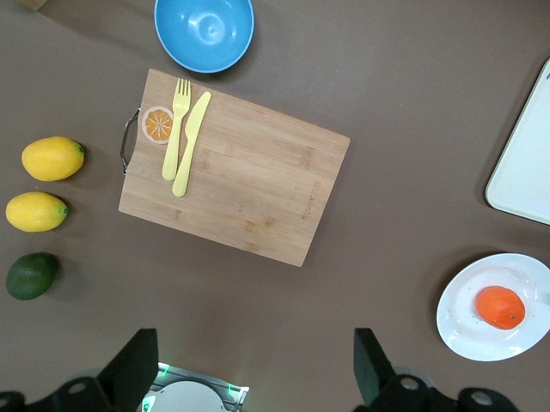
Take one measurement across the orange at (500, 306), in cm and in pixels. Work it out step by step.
True span ~ 7.1 cm
Opposite edges: (489, 323), (511, 290)
Span in the image = sqrt((511 - 489)**2 + (323 - 290)**2) = 40 px
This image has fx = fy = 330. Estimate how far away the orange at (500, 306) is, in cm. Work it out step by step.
Depth = focal length * true span / span in the image = 330 * 7.1 / 40 = 58.6 cm
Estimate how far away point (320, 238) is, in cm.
58.7
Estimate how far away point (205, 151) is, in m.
0.532
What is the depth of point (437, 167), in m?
0.559
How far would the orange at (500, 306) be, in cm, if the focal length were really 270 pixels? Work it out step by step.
Depth = focal length * true span / span in the image = 270 * 7.1 / 40 = 47.9 cm
